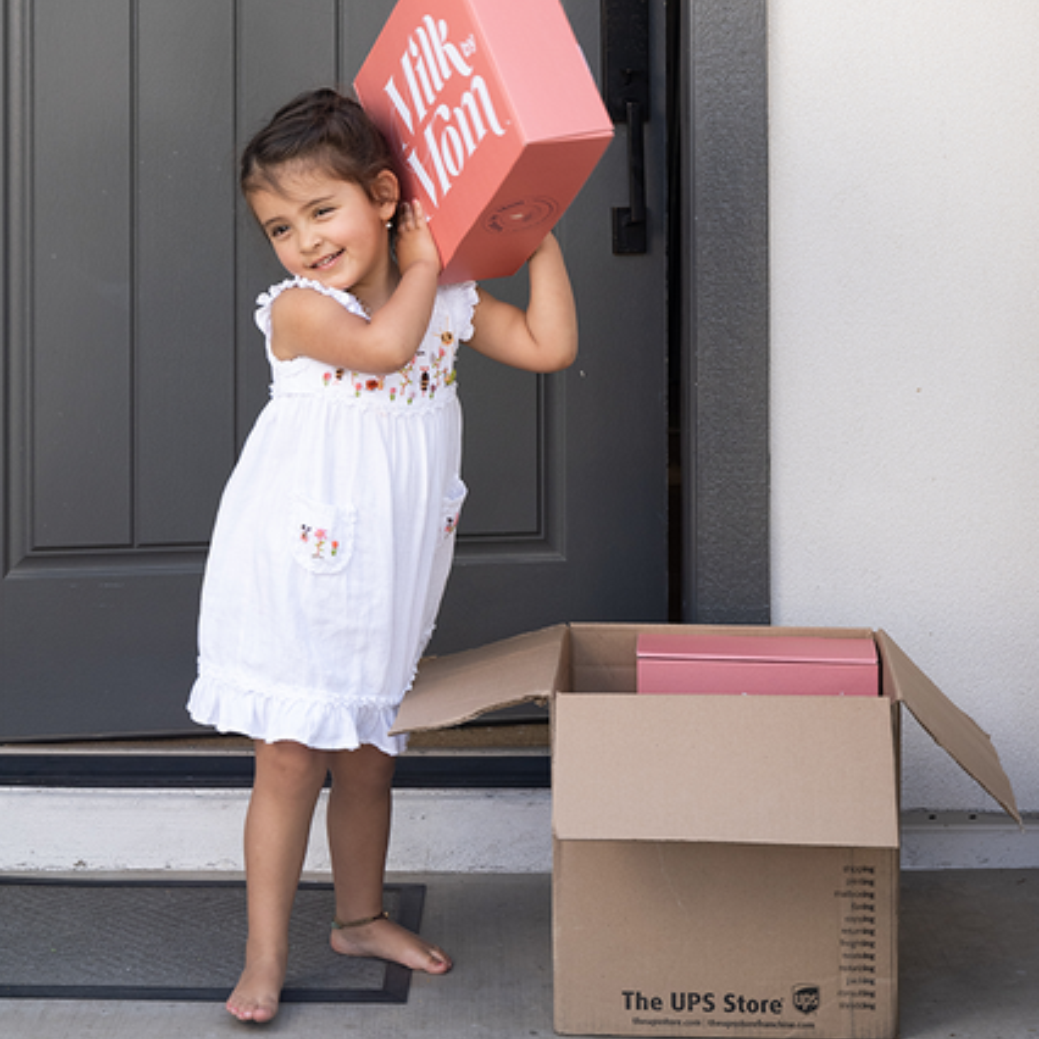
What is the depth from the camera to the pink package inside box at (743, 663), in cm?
181.6
